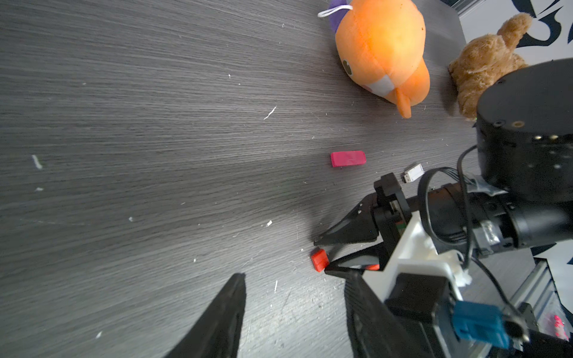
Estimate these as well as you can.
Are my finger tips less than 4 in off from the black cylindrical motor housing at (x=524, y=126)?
No
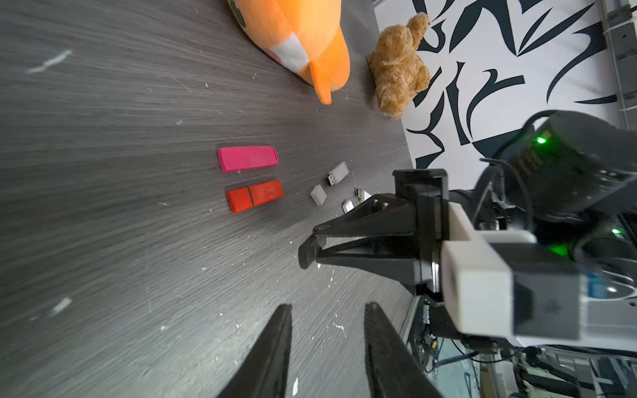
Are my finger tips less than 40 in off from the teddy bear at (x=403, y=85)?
Yes
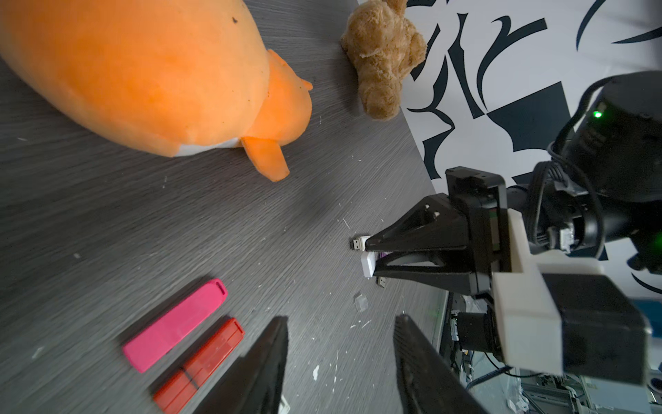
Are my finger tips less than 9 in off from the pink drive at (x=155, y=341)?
Yes
